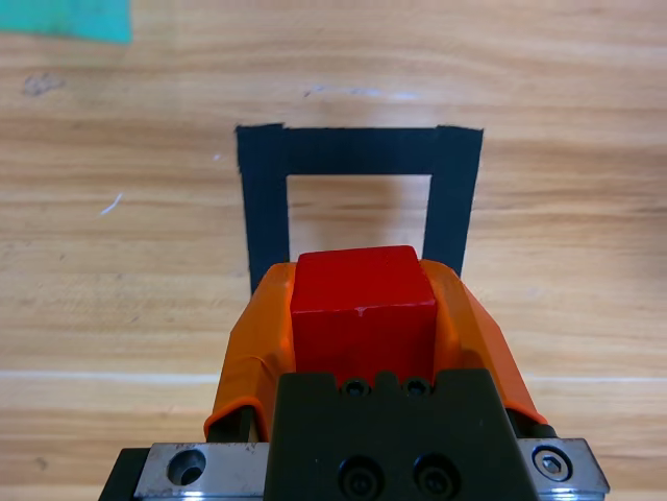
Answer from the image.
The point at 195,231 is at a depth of 18.8 centimetres.
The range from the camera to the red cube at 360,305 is 11.2 centimetres.
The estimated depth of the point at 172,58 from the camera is 15.9 centimetres.
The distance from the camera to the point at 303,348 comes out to 11.6 centimetres.
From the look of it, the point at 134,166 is 17.6 centimetres from the camera.
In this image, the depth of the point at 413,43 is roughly 15.6 centimetres.
